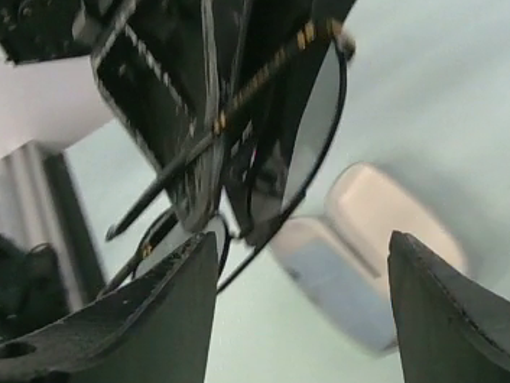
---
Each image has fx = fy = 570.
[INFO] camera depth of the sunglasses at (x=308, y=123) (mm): 186
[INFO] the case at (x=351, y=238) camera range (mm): 593
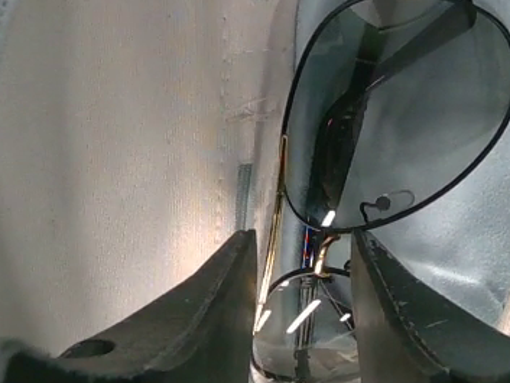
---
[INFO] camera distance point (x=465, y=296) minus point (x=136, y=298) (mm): 48
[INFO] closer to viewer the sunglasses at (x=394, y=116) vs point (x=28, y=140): point (x=28, y=140)
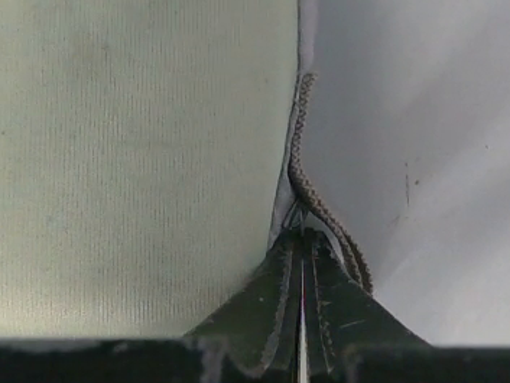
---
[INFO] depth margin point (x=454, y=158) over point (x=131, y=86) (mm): 41
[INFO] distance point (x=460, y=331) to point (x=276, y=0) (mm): 110
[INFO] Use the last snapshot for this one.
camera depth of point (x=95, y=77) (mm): 118
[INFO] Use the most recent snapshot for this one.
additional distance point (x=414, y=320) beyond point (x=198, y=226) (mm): 41
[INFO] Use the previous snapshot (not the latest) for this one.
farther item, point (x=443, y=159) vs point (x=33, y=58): point (x=443, y=159)
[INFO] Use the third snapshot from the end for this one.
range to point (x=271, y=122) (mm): 191
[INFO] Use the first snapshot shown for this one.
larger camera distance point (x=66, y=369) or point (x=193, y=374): point (x=193, y=374)
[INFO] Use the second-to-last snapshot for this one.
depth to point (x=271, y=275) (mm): 180
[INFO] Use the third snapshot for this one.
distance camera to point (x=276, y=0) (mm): 122
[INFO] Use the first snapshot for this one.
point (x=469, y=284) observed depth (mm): 101
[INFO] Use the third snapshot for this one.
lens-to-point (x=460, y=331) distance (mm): 166
